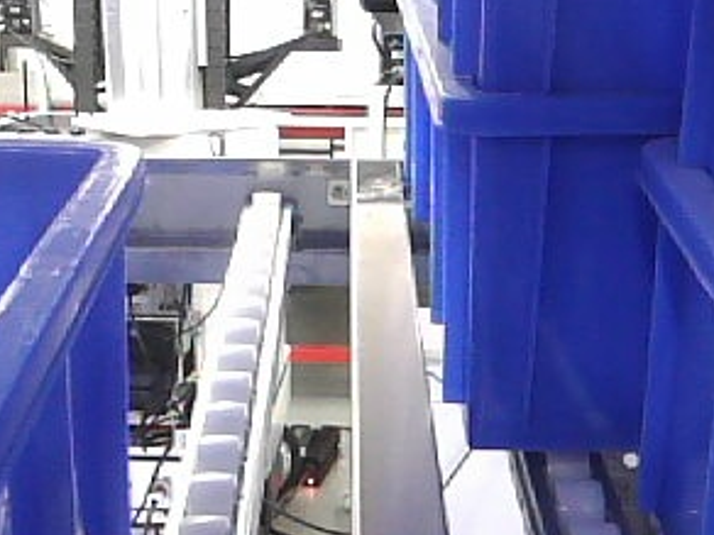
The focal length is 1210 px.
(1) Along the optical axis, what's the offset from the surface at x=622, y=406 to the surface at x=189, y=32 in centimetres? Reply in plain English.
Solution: Around 173.6 centimeters deeper.
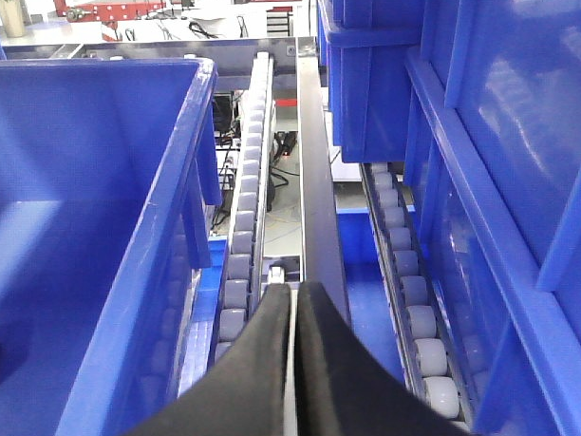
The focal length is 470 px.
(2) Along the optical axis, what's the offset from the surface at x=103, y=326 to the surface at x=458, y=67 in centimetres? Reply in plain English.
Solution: Around 13.7 centimeters deeper.
